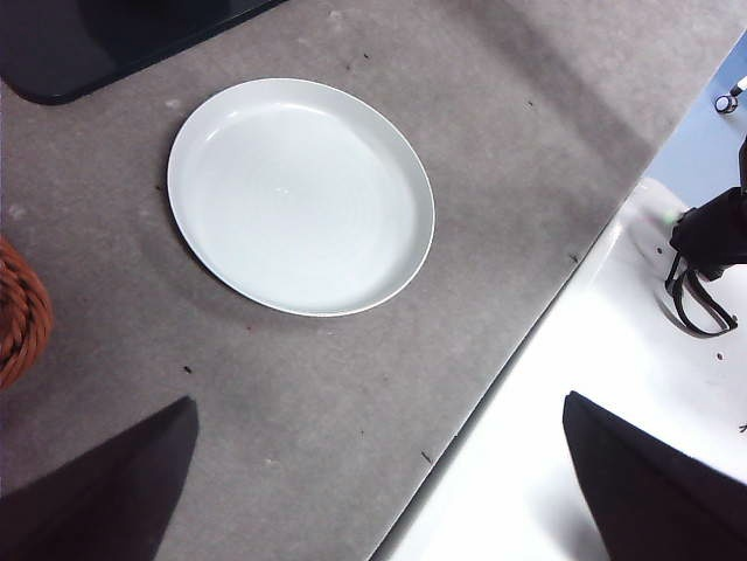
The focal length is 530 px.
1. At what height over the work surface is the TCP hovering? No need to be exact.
~215 mm
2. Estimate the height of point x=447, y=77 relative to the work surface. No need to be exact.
~0 mm
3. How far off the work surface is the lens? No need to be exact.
~331 mm
